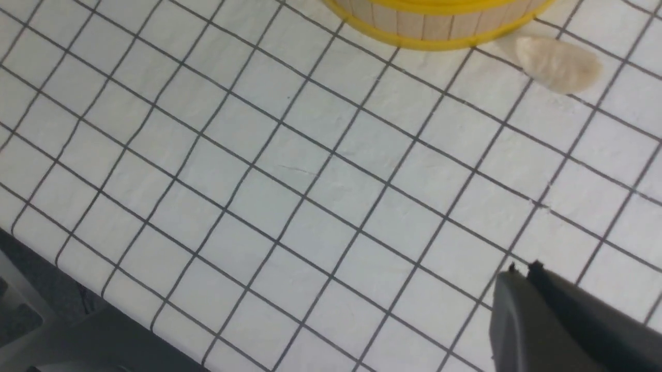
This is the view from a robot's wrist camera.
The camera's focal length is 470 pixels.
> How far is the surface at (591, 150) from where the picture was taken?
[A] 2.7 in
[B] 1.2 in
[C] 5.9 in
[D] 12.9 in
[D]
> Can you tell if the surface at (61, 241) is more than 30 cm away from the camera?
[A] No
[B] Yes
[B]
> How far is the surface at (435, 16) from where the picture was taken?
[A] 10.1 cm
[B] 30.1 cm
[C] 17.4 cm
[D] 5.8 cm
[B]
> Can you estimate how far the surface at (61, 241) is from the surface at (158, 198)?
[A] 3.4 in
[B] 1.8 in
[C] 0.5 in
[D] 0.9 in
[A]
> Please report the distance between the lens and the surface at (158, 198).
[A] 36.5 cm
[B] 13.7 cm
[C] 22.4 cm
[A]
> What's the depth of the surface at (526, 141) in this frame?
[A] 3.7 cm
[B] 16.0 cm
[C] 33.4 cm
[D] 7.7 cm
[C]
